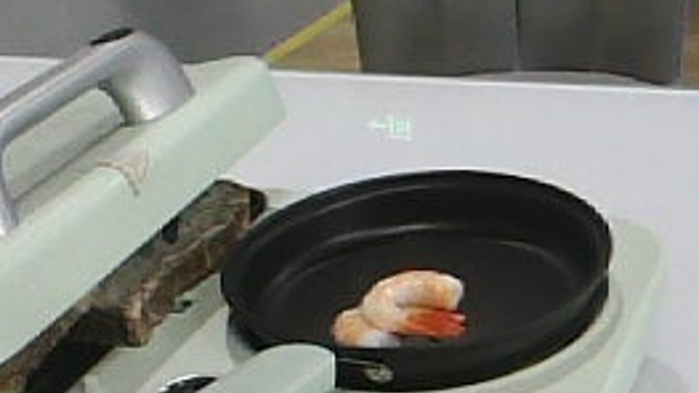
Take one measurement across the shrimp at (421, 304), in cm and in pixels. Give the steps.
Real size ≈ 3.8 cm
Opposite edges: (362, 304), (458, 304)
Size in the image = 458 - 362 = 96 px
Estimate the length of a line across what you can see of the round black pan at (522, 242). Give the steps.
Real size ≈ 15.8 cm
Opposite edges: (221, 280), (604, 280)
Size in the image = 604 - 221 = 383 px
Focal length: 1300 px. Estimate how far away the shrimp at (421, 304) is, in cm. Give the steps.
Distance from the camera = focal length · real size / size in the image = 1300 · 3.8 / 96 = 51.5 cm
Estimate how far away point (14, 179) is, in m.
0.527
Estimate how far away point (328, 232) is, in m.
0.598
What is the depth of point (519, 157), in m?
0.834
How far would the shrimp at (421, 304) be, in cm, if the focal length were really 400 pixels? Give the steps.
Distance from the camera = focal length · real size / size in the image = 400 · 3.8 / 96 = 15.8 cm
